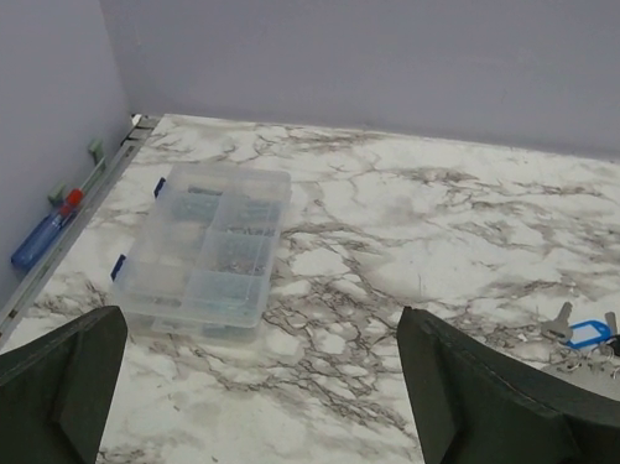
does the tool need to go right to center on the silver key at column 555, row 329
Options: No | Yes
Yes
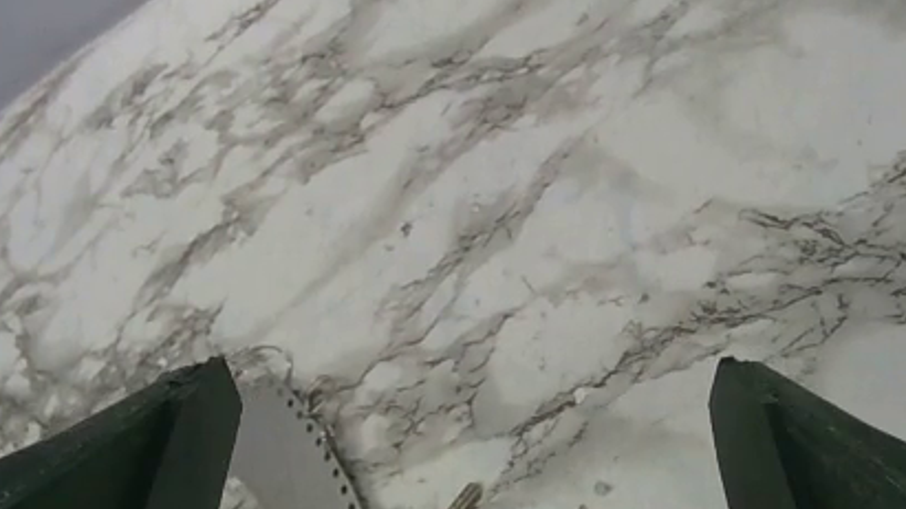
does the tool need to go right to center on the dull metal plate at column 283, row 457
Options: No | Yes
No
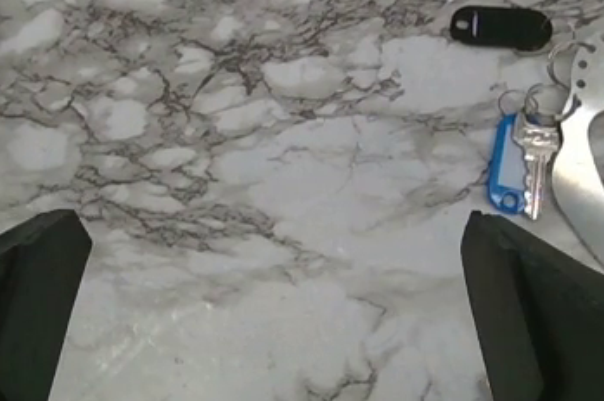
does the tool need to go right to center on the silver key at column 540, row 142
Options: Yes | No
Yes
